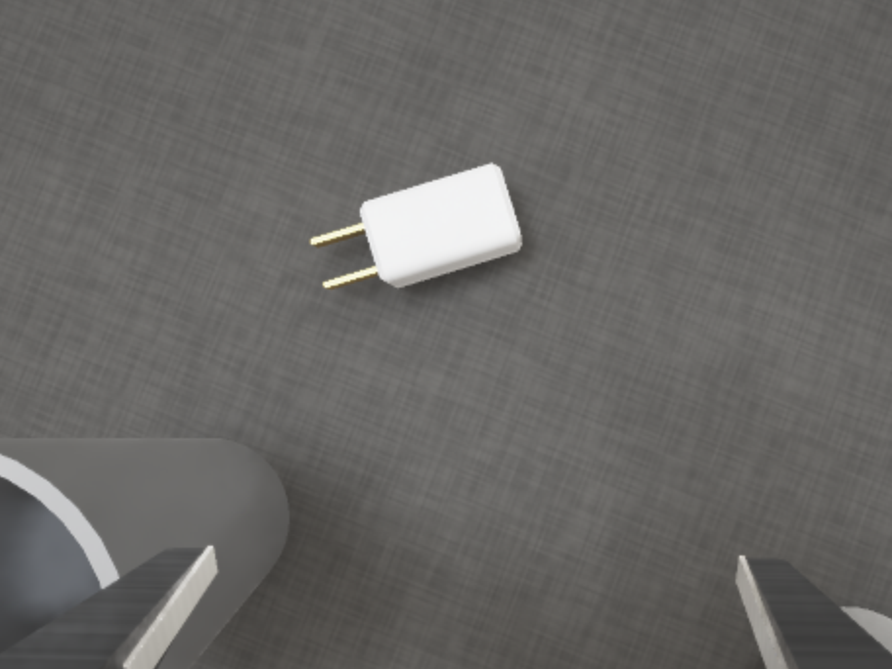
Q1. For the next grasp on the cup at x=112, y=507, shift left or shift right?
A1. Left

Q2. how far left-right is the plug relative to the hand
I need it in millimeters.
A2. 22 mm to the left

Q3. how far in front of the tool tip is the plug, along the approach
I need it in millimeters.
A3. ~109 mm

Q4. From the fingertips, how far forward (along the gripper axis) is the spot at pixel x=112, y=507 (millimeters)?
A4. ~18 mm

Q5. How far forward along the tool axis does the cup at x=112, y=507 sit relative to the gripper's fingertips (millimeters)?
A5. ~18 mm

